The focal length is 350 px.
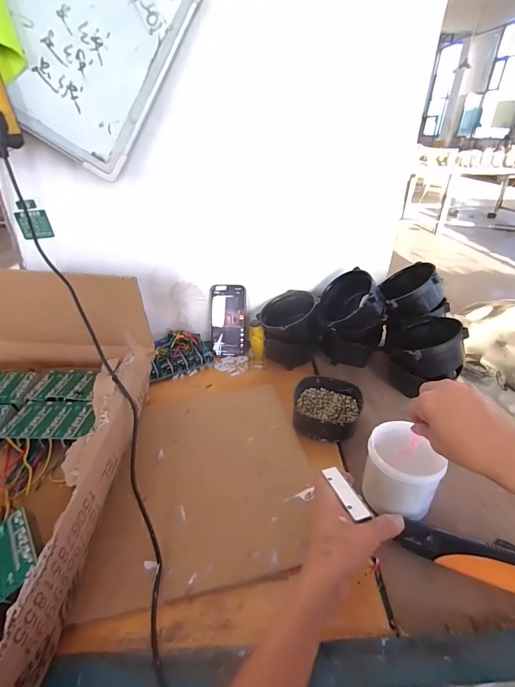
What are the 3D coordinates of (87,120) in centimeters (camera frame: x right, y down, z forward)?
(-28.0, -36.7, 57.0)

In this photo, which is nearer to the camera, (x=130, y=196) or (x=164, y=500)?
(x=164, y=500)

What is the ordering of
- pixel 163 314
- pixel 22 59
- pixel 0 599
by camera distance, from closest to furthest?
pixel 0 599 < pixel 22 59 < pixel 163 314

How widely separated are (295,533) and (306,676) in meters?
0.152

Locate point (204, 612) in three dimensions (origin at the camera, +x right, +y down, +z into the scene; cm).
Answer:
(-5.9, 30.1, 38.8)

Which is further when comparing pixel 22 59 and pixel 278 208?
pixel 278 208

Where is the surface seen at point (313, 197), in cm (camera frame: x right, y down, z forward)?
(12.1, -31.5, 74.5)

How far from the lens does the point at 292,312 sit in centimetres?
77.9

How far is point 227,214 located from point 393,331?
45.1 cm

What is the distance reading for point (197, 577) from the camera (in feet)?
1.344

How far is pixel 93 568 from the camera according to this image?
0.420m

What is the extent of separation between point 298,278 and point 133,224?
377 millimetres

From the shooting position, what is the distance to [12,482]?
0.457m

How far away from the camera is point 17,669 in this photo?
0.290 meters

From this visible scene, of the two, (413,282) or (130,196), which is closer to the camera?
(130,196)

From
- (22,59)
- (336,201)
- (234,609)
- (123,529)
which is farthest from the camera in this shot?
(336,201)

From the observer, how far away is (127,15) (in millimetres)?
523

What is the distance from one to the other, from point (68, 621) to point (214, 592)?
15.5cm

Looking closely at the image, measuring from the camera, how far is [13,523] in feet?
1.164

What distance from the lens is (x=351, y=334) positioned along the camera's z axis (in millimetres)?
694

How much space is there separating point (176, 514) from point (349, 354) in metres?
0.447

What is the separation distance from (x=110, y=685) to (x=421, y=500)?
39.6 centimetres

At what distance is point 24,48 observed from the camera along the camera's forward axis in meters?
0.513
